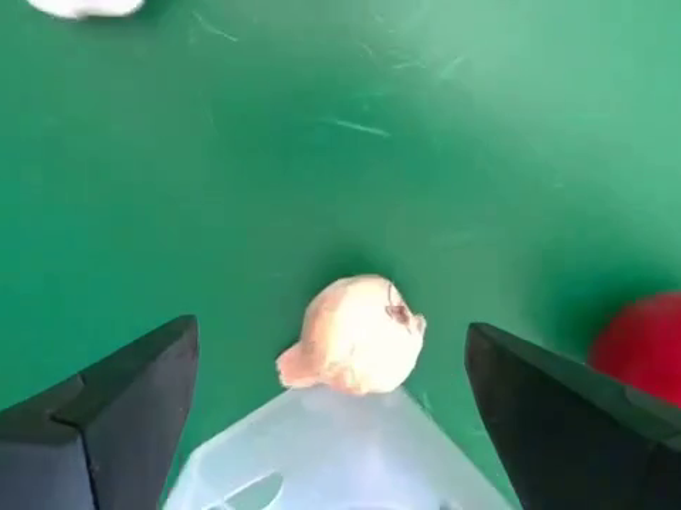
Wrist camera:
Is the garlic bulb at pixel [353, 354] more than 2 cm wide, edge to edge? Write 1 for yes and 0 for no.
1
Estimate the true distance between the red fruit at pixel [668, 347] and the garlic bulb at pixel [353, 354].
About 9.9 cm
In this picture, how far from the camera is the red fruit?
About 14.4 cm
